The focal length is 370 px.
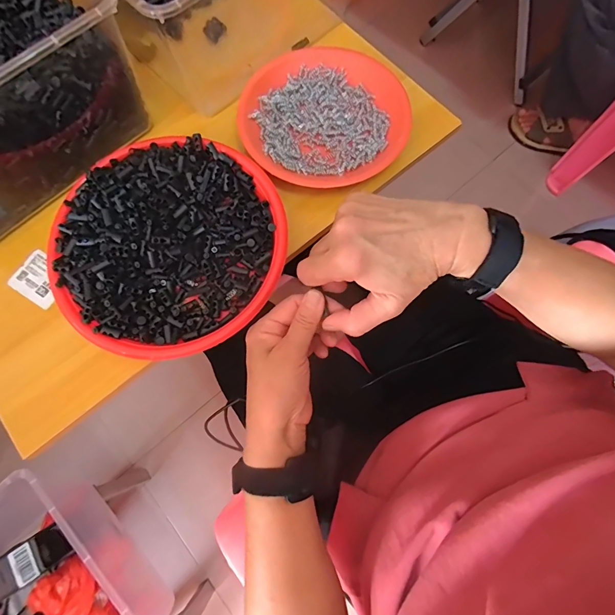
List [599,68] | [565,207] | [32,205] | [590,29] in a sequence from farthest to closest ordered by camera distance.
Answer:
[565,207], [599,68], [590,29], [32,205]

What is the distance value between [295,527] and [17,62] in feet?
1.413

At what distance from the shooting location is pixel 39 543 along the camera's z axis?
550mm

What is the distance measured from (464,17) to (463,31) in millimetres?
47

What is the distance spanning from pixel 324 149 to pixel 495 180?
83.3 centimetres

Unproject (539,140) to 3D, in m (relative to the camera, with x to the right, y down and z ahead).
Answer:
(0.648, -0.465, 1.027)

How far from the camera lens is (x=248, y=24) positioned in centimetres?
48.9

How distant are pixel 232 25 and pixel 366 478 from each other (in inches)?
22.96

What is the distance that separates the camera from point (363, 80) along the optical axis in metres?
0.454

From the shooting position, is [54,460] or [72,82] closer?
[72,82]

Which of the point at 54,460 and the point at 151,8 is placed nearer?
the point at 151,8

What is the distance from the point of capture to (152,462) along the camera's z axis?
32.69 inches

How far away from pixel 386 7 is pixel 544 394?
4.828ft

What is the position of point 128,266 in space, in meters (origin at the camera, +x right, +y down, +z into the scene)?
(-0.180, -0.041, 0.369)

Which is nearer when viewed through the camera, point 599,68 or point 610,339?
point 610,339

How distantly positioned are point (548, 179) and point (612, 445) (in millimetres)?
953

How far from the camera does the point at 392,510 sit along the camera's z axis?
12.60 inches

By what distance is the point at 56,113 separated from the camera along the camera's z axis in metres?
0.358

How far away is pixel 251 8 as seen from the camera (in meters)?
0.504

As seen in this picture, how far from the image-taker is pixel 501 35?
1223 mm

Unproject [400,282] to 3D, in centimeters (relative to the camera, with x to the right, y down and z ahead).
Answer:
(6.7, -1.8, 26.4)

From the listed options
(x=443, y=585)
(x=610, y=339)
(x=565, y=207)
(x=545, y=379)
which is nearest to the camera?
(x=443, y=585)

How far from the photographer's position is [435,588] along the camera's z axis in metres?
0.231
